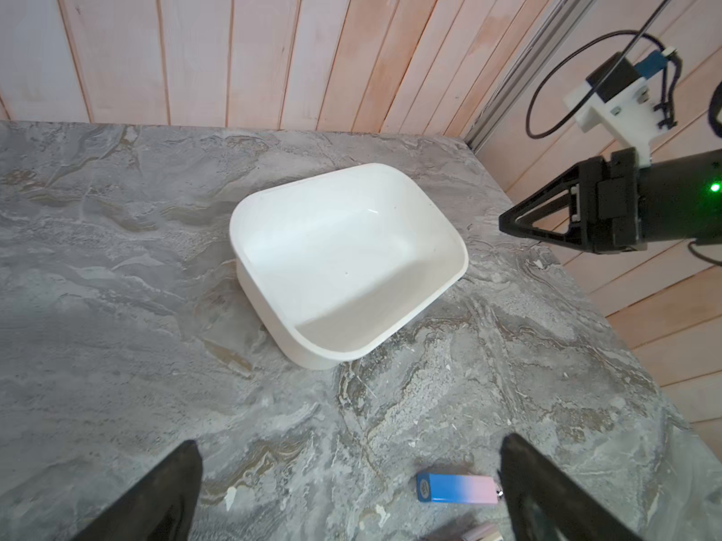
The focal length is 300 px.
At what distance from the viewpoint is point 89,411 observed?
0.20 metres

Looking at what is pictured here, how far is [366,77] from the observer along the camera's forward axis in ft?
1.51

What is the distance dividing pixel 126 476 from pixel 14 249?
0.614ft

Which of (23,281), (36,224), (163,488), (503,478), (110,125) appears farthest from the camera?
(110,125)

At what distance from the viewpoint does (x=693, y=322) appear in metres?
0.52

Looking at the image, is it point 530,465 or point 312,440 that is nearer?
point 530,465

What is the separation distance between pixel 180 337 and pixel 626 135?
1.271 ft

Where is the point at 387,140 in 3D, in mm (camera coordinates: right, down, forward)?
(45, -215, 544)

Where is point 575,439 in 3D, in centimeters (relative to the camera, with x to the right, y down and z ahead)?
(25.1, 18.7, 36.1)

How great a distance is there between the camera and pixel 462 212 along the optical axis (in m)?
0.52

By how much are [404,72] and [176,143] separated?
1.161 ft

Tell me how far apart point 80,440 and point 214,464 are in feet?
0.28

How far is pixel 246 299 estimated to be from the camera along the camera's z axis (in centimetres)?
28.2

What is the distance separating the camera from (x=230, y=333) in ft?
0.85

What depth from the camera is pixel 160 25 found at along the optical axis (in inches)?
11.74

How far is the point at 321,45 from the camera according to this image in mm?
394

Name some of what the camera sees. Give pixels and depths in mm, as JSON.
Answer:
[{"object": "storage box", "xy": [341, 271], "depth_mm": 340}]

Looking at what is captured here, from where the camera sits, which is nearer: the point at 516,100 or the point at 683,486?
the point at 683,486
